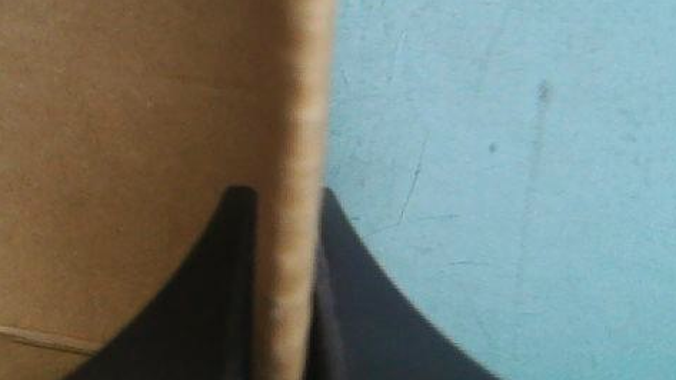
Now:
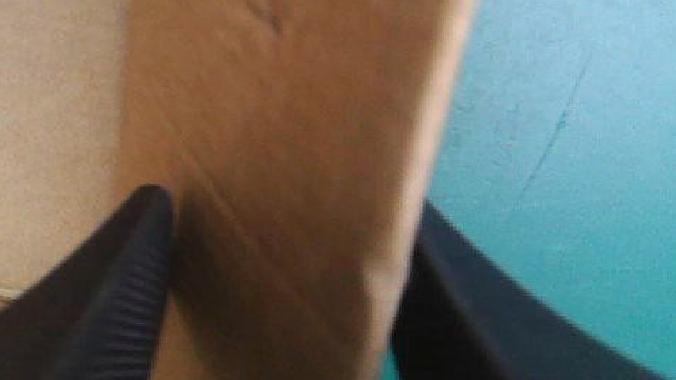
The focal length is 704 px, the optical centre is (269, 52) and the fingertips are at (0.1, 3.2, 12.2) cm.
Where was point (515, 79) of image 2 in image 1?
[390, 146]
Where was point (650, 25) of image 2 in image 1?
[457, 114]
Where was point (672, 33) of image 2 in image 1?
[468, 119]
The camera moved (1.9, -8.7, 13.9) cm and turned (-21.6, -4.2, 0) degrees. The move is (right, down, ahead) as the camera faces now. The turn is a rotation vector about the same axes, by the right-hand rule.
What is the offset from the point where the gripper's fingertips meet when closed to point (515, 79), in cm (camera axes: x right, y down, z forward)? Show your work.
In image 1: (390, 146)
Lens distortion: small
Without the rotation = (390, 146) rotated by (21.6, 4.2, 0) degrees = (448, -124)
Parallax in y = -124 − 79 = -203 px
Pixels from centre = -124 − 52 = -176 px
Depth = (focal length × move down − pixels from centre × move ahead) ÷ parallax = (704 × (-8.7) − (-176) × 13.9) ÷ (-203) = (-6124.8 − (-2446.4)) ÷ (-203) = -3678.4 ÷ (-203) = 18.1 cm
Right of the camera = (x − centre x) × depth ÷ focal length = (515 − 269) × 18.1 ÷ 704 = 6.3 cm
Down from the camera = (y − centre y) × depth ÷ focal length = (79 − 52) × 18.1 ÷ 704 = 0.7 cm
From the fingertips = (right, down, depth) − fingertips = (6.3, 0.7, 18.1) − (0.1, 3.2, 12.2) = (6.2, -2.5, 5.9) cm
Between the fingers? no
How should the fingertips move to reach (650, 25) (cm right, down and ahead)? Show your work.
In image 1: (457, 114)
Lens distortion: small
Without the rotation = (457, 114) rotated by (21.6, 4.2, 0) degrees = (523, -159)
Parallax in y = -159 − 25 = -184 px
Pixels from centre = -159 − 52 = -211 px
Depth = (focal length × move down − pixels from centre × move ahead) ÷ parallax = (704 × (-8.7) − (-211) × 13.9) ÷ (-184) = (-6124.8 − (-2932.9)) ÷ (-184) = -3191.9 ÷ (-184) = 17.3 cm
Right of the camera = (x − centre x) × depth ÷ focal length = (650 − 269) × 17.3 ÷ 704 = 9.4 cm
Down from the camera = (y − centre y) × depth ÷ focal length = (25 − 52) × 17.3 ÷ 704 = -0.7 cm
From the fingertips = (right, down, depth) − fingertips = (9.4, -0.7, 17.3) − (0.1, 3.2, 12.2) = (9.3, -3.9, 5.1) cm
Between the fingers? no
